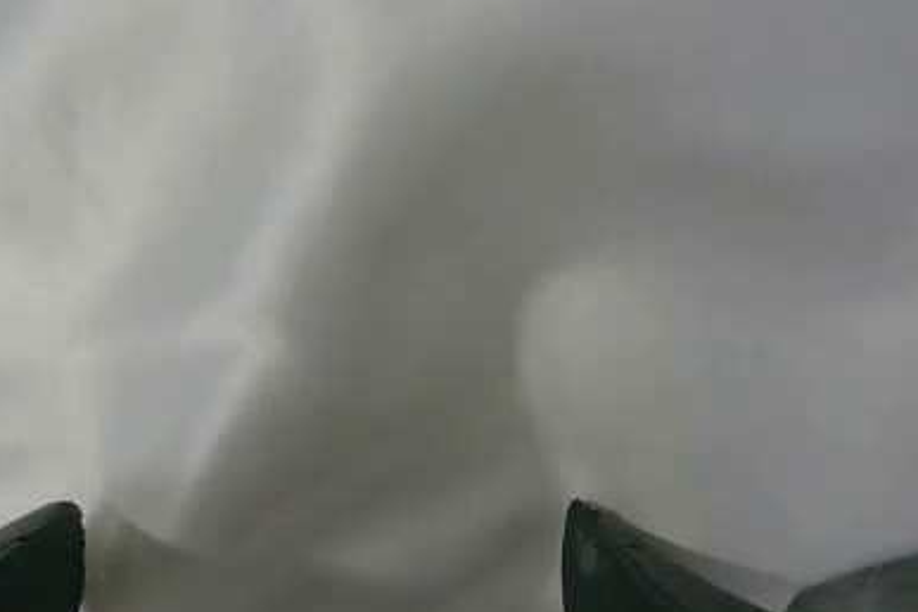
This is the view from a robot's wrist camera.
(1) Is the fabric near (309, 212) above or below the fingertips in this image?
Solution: Above.
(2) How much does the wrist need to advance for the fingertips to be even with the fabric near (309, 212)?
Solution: Around 35 millimetres.
